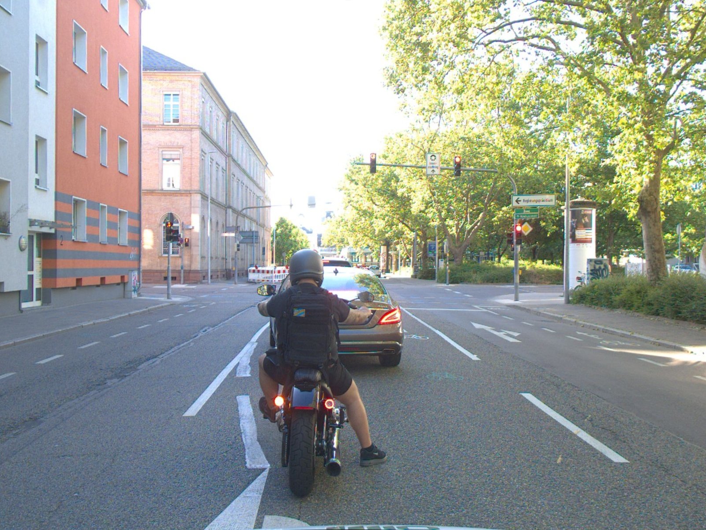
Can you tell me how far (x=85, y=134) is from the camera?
79.7 feet

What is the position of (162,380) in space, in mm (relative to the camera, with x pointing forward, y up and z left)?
(9374, -1447, 2518)

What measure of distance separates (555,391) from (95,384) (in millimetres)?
5924

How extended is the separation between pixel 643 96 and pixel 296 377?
16.1 m

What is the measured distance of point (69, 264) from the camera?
74.6ft

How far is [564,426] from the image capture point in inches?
269

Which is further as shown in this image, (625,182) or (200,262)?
(200,262)

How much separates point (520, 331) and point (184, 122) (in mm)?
36397

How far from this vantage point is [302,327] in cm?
485

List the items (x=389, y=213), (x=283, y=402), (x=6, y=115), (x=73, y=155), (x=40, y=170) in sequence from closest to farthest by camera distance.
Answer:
1. (x=283, y=402)
2. (x=6, y=115)
3. (x=40, y=170)
4. (x=73, y=155)
5. (x=389, y=213)

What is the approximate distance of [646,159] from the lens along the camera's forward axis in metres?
19.1

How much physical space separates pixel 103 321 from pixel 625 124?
1407 centimetres

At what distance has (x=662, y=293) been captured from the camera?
19174 millimetres

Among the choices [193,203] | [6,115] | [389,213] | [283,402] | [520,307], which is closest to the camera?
[283,402]

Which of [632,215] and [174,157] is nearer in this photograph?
[632,215]

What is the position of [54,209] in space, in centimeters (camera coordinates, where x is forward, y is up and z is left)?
(2162, 162, 911)

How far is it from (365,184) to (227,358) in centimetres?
6386

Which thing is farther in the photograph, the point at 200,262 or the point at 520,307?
the point at 200,262

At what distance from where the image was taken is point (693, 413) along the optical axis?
7567 mm

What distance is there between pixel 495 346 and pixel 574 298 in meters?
14.2

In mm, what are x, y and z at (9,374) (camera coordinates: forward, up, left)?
(10030, -1478, 4855)

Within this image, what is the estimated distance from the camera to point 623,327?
57.8 ft

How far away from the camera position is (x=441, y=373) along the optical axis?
9957 mm
